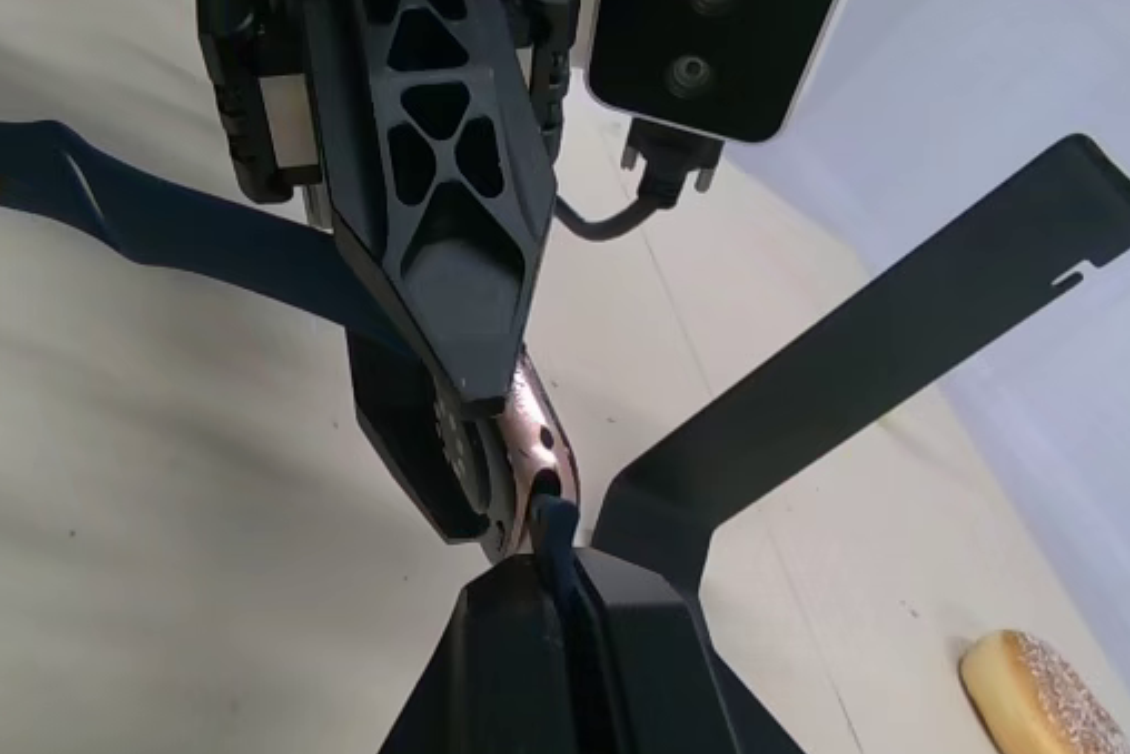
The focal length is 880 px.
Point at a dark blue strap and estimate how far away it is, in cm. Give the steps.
Pixel: (161, 225)
Opposite edges: (144, 262), (174, 186)
Span in the image = √((174 - 144)² + (262 - 186)²) = 82 px
Actual span ≈ 1.2 cm
Distance from the camera = focal length · actual span / span in the image = 880 · 1.2 / 82 = 12.9 cm
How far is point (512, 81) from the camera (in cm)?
11.1
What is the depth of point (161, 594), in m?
0.19
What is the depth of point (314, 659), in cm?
20.2
